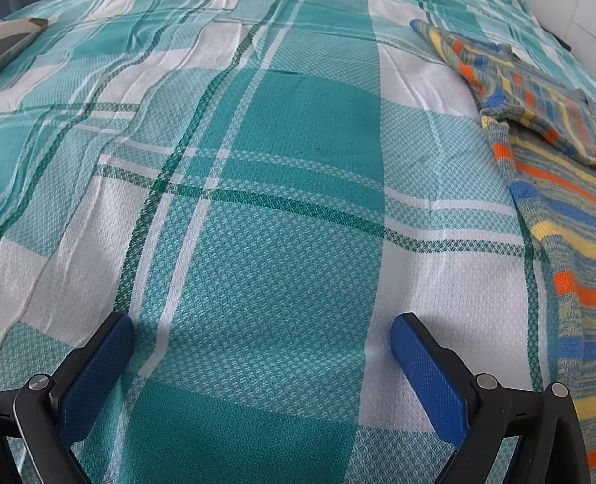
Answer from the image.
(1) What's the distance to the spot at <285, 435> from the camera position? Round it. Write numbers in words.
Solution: seven centimetres
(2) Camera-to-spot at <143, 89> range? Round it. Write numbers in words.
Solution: fifteen centimetres
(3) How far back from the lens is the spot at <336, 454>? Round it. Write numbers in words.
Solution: seven centimetres
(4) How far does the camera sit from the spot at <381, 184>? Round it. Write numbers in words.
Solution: twelve centimetres
